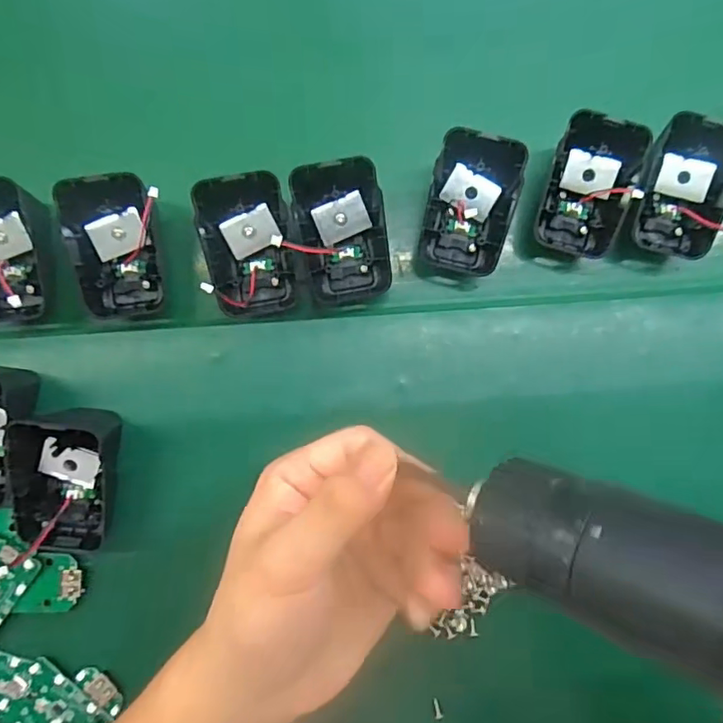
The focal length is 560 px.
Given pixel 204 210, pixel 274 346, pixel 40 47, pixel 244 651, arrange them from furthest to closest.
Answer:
1. pixel 40 47
2. pixel 274 346
3. pixel 204 210
4. pixel 244 651

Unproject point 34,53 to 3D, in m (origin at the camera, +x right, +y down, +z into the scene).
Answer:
(-0.543, -0.512, 0.943)

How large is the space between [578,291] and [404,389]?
11.3 centimetres

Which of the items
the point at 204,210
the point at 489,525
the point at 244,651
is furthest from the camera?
the point at 204,210

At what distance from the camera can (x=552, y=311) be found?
0.992 ft

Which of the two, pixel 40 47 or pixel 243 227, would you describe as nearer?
pixel 243 227

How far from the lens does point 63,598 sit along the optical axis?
297 mm

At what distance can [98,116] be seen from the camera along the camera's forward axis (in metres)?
1.026

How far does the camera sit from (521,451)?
0.974 feet

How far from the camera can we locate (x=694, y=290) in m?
0.304

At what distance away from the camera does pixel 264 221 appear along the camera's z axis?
0.965 feet

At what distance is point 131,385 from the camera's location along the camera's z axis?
0.306m

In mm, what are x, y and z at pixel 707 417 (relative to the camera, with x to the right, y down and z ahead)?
(189, 30, 298)

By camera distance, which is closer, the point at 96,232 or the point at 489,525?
the point at 489,525

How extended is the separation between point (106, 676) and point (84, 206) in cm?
24.3

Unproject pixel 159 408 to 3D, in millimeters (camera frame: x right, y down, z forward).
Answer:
(-107, 25, 304)

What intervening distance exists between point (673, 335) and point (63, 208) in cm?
32.5

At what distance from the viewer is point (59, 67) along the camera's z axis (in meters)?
0.977

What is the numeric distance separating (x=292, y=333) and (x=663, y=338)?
0.204 m

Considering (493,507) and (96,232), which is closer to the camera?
(493,507)

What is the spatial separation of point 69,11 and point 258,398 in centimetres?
97.3

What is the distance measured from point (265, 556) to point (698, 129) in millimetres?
287

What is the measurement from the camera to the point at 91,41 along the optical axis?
0.989 m
